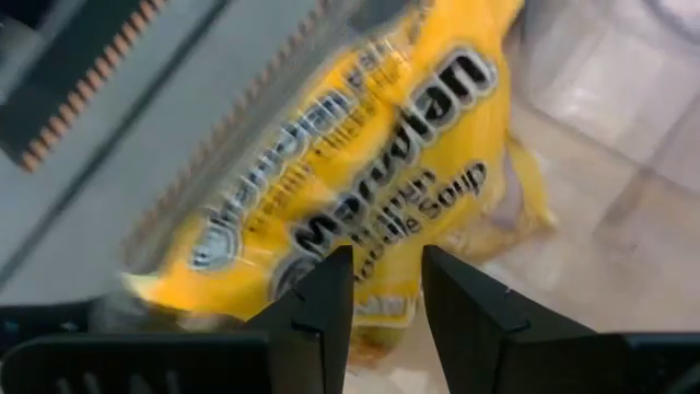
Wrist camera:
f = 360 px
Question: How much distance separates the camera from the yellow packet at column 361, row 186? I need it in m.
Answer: 0.108

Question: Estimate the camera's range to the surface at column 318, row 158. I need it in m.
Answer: 0.106

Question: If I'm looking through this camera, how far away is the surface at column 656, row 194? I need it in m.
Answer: 0.156

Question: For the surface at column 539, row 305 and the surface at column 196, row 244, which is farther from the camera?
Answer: surface at column 196, row 244

